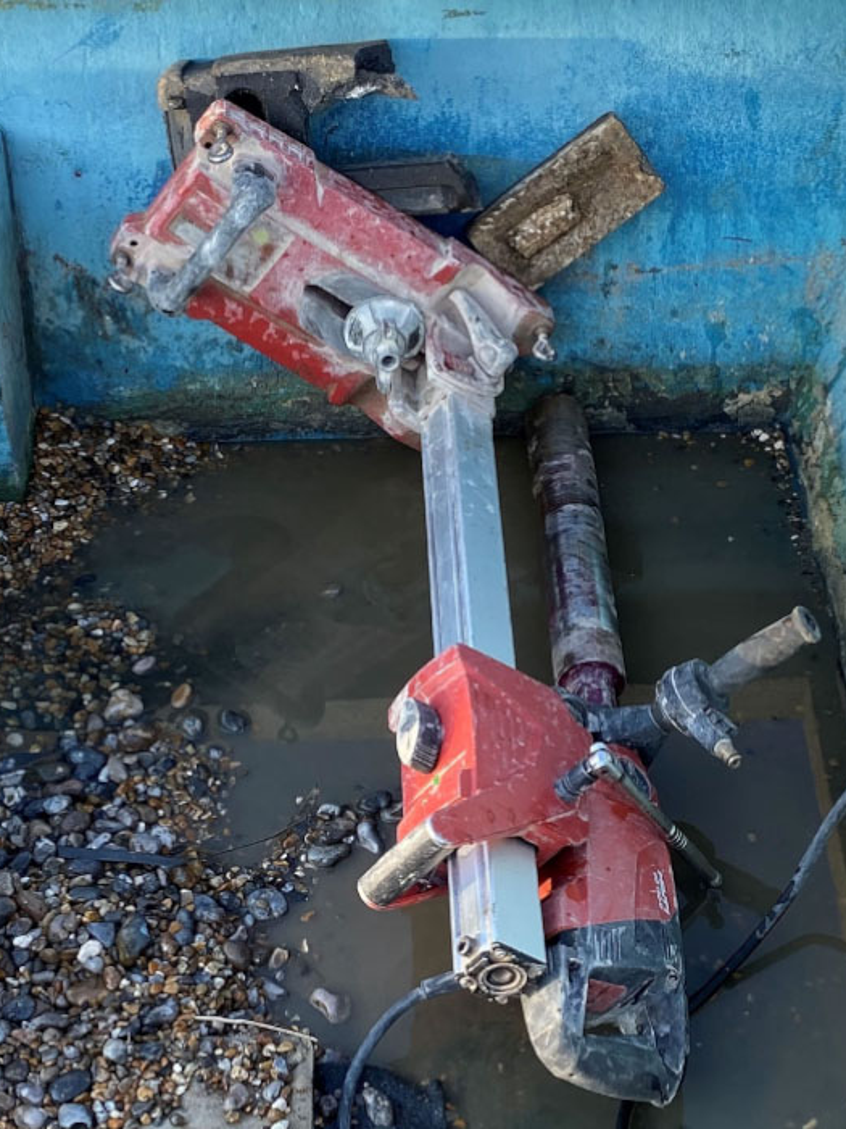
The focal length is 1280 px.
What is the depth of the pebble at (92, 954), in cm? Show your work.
Opposite edges: (91, 938), (91, 972)
Physical size ~ 7.6 cm
Apparent size = 972 - 938 = 34 px
Distance = focal length * physical size / apparent size = 1280 * 7.6 / 34 = 286.1 cm
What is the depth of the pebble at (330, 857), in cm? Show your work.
Opposite edges: (305, 856), (349, 854)
Physical size ~ 11.0 cm
Apparent size = sqrt((349 - 305)**2 + (856 - 854)**2) = 44 px
Distance = focal length * physical size / apparent size = 1280 * 11.0 / 44 = 320.0 cm
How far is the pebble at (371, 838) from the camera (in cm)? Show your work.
Opposite edges: (363, 819), (377, 856)
Physical size ~ 9.7 cm
Apparent size = sqrt((377 - 363)**2 + (856 - 819)**2) = 40 px
Distance = focal length * physical size / apparent size = 1280 * 9.7 / 40 = 310.4 cm
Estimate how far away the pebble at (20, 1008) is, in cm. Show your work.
Opposite edges: (1, 1008), (35, 1008)
Physical size ~ 7.4 cm
Apparent size = 35 - 1 = 34 px
Distance = focal length * physical size / apparent size = 1280 * 7.4 / 34 = 278.6 cm
